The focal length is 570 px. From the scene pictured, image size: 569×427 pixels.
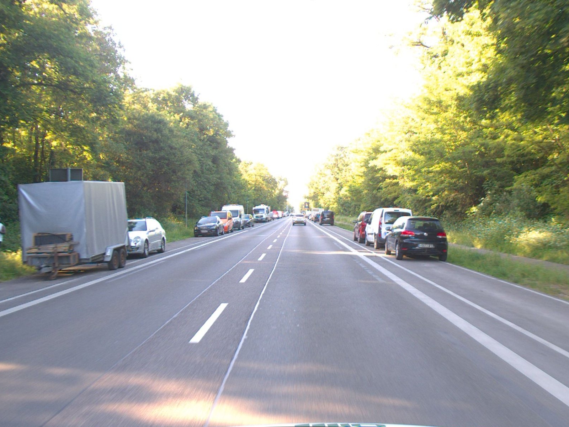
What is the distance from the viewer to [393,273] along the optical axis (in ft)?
48.1

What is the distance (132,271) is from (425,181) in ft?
100

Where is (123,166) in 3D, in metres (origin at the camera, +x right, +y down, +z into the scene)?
(-14.64, -4.06, 52.84)

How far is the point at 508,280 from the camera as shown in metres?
13.2

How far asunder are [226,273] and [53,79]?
15.4 meters

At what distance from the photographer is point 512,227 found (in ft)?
87.3

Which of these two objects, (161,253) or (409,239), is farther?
(161,253)

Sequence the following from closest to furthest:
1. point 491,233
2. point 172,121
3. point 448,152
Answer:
point 491,233 → point 448,152 → point 172,121

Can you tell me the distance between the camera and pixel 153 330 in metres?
7.62

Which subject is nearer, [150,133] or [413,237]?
[413,237]

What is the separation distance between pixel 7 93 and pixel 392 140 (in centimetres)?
4266

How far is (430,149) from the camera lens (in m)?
37.3

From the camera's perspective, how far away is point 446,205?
46884mm

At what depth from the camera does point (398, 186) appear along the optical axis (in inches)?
2328

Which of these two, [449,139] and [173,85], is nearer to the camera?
[449,139]

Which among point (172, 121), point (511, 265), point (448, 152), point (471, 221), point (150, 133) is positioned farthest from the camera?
point (172, 121)

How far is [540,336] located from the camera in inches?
277

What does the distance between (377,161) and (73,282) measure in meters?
48.0

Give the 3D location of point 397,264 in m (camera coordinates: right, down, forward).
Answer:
(3.34, 1.45, 16.85)

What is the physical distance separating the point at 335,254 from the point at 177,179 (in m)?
32.9

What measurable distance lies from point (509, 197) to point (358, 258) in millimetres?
15037

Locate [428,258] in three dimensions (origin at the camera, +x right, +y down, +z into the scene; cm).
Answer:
(503, 148, 1982)

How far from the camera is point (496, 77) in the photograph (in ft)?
57.8
